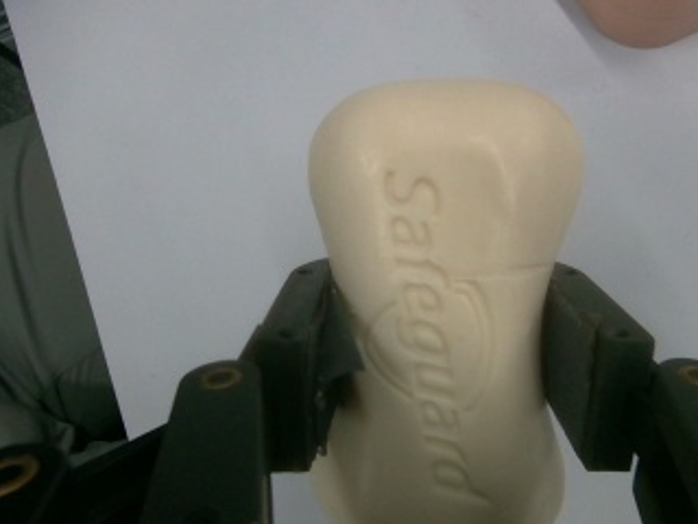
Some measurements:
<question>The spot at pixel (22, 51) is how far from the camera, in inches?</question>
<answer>~8.4 inches</answer>
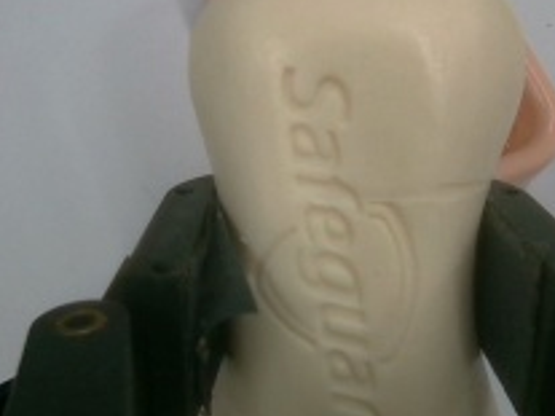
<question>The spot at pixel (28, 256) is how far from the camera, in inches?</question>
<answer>~7.4 inches</answer>
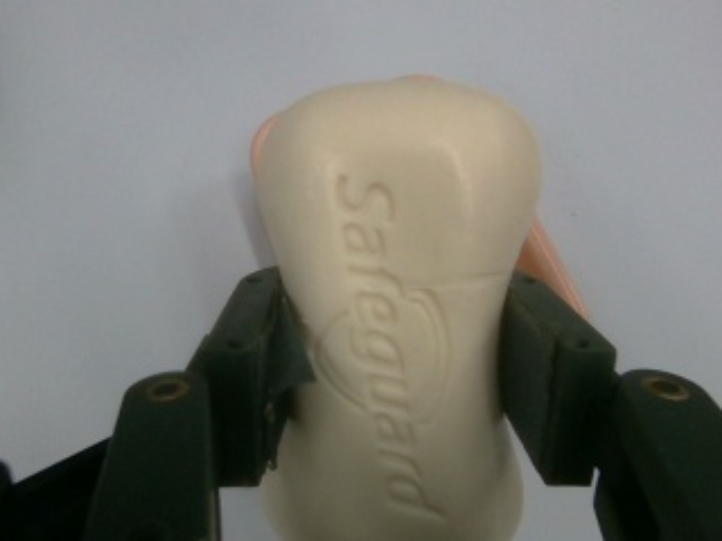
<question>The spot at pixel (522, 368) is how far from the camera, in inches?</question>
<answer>~3.3 inches</answer>
